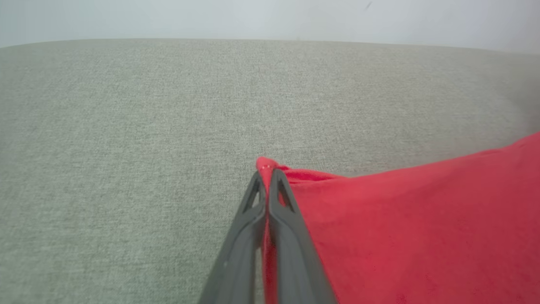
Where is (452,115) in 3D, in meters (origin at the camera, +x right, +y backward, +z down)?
(0.160, -0.207, -0.032)

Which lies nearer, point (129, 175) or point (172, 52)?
point (129, 175)

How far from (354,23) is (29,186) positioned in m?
0.521

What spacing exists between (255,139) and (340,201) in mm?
70

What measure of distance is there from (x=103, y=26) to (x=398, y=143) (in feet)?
1.625

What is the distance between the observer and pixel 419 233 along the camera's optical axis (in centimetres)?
13.0

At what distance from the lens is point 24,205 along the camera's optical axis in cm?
12.1

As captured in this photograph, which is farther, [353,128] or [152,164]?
[353,128]

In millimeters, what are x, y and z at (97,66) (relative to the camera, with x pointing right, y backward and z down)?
(-161, -218, -80)

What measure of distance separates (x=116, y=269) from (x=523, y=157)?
28.7 centimetres

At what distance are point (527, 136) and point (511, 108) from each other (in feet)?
0.144

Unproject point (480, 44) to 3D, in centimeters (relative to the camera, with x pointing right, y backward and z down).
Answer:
(46.3, -52.0, -23.6)

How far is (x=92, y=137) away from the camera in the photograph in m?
0.155

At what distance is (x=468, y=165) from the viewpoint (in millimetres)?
167

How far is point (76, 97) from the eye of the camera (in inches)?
7.22

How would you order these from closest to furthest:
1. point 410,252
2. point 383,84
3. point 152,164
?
1. point 410,252
2. point 152,164
3. point 383,84

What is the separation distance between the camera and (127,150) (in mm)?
150

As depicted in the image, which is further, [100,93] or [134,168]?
[100,93]

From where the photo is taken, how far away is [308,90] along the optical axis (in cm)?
21.1

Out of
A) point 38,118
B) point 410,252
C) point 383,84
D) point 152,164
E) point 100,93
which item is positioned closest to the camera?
point 410,252

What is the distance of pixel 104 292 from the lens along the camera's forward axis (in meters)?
0.099

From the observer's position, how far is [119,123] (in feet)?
0.543

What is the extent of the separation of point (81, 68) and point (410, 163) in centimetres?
29.3
